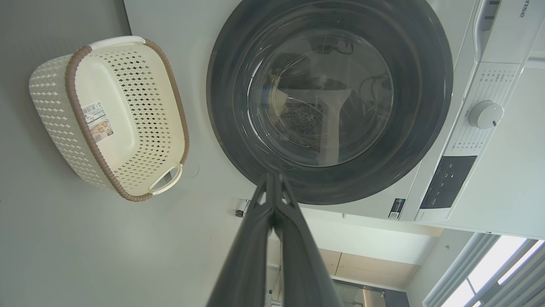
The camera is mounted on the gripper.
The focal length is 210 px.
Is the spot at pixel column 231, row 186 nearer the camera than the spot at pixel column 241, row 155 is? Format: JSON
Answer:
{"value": false}
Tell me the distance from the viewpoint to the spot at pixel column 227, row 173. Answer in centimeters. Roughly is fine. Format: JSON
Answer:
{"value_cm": 56}
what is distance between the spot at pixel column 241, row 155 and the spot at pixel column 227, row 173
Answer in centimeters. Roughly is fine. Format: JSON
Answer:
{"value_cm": 10}
